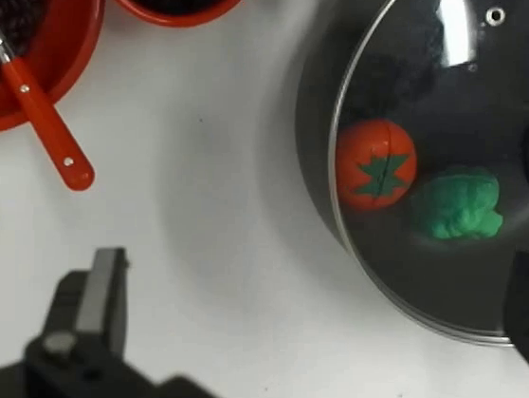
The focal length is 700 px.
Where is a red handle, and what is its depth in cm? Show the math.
Pixel: (41, 112)
Edge pixels: (11, 61), (87, 188)
Apparent span = sqrt((87 - 11)^2 + (188 - 61)^2) = 148 px
Actual span: about 8.5 cm
Depth = focal length * actual span / apparent span = 700 * 8.5 / 148 = 40.2 cm
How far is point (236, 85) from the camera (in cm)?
45.7
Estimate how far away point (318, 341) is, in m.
0.525
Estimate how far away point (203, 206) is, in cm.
48.1
